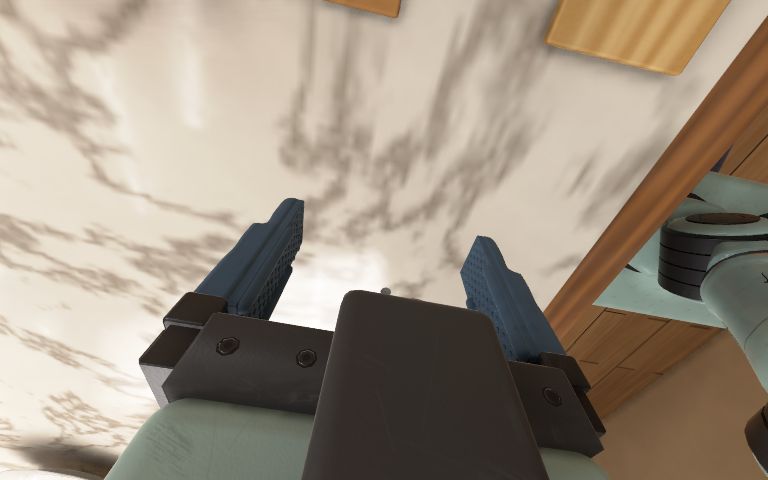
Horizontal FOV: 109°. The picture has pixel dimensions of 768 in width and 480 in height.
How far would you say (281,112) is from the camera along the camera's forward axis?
181mm

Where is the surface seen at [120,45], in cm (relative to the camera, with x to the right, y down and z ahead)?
(-15.5, -11.4, 16.4)

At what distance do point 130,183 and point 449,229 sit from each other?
24.9cm

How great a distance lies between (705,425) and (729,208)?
1.937 m

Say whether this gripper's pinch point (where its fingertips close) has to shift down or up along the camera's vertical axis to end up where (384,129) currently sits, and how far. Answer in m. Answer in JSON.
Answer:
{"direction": "up", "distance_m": 0.072}

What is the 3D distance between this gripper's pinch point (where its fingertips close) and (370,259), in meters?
0.089

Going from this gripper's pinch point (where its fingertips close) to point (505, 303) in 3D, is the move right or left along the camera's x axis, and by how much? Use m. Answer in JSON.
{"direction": "right", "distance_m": 0.047}

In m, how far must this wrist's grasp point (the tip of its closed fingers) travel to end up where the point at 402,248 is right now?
0.080

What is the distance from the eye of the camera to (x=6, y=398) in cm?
41.5

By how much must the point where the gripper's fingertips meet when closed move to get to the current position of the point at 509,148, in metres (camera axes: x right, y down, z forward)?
(0.082, -0.061, 0.029)

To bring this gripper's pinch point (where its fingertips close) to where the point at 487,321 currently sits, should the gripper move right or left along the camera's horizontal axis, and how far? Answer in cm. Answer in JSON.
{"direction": "right", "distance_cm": 1.9}

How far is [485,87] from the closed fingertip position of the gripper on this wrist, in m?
0.109

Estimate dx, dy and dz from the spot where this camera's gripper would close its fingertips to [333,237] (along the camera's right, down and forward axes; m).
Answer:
(-0.044, -0.001, 0.075)

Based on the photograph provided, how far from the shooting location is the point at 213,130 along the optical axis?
0.189 metres

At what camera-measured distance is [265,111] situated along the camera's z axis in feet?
0.593

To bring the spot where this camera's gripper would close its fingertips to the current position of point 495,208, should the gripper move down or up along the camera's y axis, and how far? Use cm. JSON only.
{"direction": "up", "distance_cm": 2.3}

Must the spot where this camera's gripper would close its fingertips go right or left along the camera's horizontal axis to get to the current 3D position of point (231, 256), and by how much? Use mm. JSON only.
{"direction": "left", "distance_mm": 57}

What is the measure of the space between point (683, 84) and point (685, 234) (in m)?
0.298

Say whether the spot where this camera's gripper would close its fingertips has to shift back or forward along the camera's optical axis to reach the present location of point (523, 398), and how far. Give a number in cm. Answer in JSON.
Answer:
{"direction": "back", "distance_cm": 9.1}

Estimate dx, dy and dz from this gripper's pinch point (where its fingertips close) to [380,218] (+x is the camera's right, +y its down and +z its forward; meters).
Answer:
(-0.005, -0.016, 0.063)
